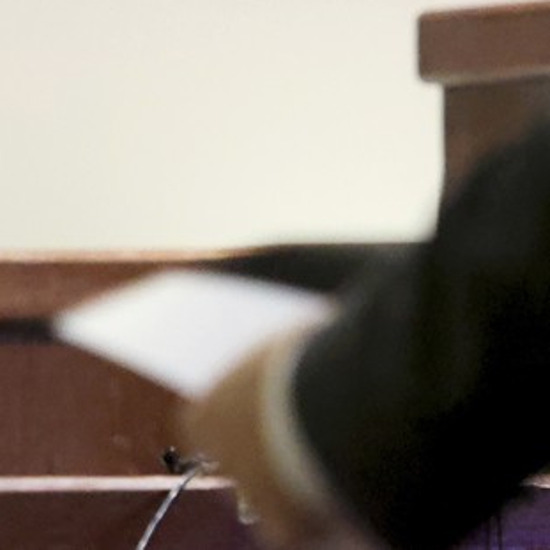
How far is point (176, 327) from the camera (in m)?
4.246
